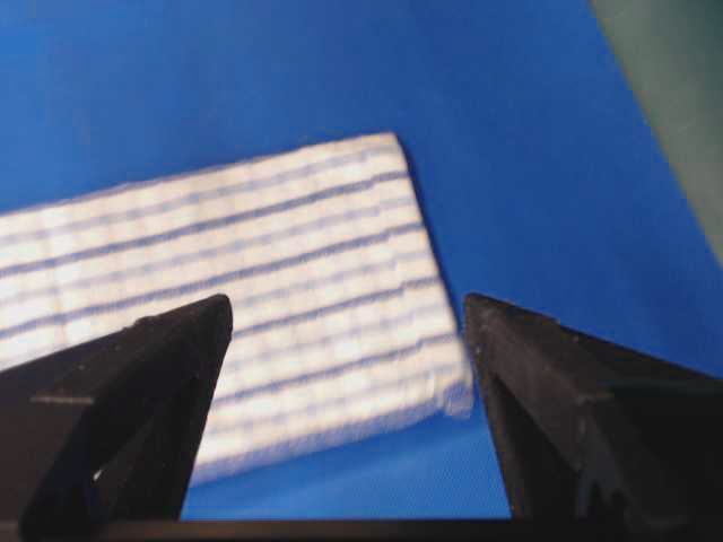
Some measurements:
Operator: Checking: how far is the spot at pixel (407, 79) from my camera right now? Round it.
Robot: about 35 cm
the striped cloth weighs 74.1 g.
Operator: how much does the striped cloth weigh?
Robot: the striped cloth weighs 74.1 g.
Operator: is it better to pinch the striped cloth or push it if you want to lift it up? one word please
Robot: pinch
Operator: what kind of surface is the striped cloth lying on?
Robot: it's lying on a plain blue surface.
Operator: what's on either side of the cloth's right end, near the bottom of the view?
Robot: the two dark gripper fingers are on either side of it.
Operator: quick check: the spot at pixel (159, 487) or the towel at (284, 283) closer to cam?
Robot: the spot at pixel (159, 487)
